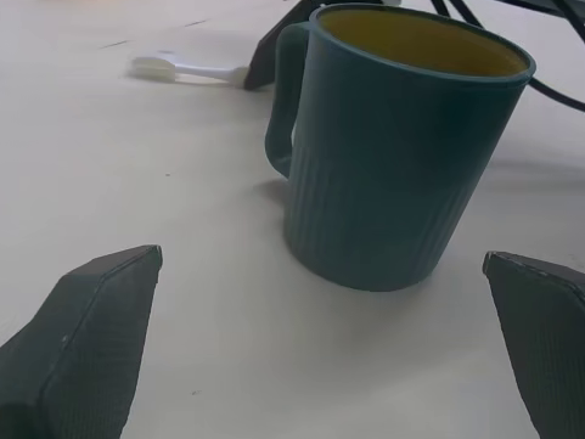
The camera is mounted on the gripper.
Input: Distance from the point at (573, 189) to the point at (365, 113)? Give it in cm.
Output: 19.4 centimetres
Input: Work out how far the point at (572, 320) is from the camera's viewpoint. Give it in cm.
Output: 7.2 centimetres
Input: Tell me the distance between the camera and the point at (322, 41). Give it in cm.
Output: 15.4 centimetres
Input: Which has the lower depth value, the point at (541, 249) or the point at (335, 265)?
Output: the point at (335, 265)
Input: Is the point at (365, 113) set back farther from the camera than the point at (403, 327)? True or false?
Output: false
